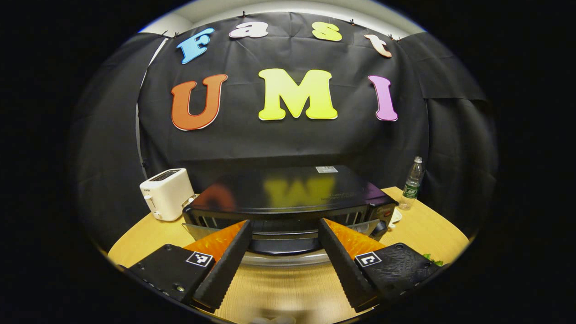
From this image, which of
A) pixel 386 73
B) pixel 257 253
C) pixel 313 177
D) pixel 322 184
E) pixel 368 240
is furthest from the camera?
pixel 386 73

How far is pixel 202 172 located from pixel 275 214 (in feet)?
1.665

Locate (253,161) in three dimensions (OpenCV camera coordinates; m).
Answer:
(-0.129, -0.002, 0.537)

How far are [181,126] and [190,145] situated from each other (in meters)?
0.111

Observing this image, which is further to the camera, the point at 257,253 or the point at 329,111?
the point at 329,111

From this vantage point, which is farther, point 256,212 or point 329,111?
point 329,111

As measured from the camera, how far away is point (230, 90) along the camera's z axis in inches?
19.50

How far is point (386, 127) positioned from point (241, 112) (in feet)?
2.118

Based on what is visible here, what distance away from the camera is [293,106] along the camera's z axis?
0.525 m

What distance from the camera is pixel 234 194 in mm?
204

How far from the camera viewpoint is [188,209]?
15.7 centimetres

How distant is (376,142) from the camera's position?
564 millimetres

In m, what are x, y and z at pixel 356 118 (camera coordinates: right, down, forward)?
(0.287, -0.208, 0.539)

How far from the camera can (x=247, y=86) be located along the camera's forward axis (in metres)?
0.500

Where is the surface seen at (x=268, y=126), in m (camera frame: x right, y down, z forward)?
(-0.071, -0.149, 0.526)

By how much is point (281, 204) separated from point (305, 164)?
0.389 m

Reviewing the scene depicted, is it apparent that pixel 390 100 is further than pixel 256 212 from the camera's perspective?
Yes

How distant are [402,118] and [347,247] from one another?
2.604ft

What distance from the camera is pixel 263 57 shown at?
481mm

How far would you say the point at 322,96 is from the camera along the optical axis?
0.529 metres

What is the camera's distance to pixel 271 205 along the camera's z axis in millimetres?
173

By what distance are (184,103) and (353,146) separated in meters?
0.773

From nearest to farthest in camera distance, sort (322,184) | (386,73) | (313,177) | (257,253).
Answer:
(257,253) < (322,184) < (313,177) < (386,73)
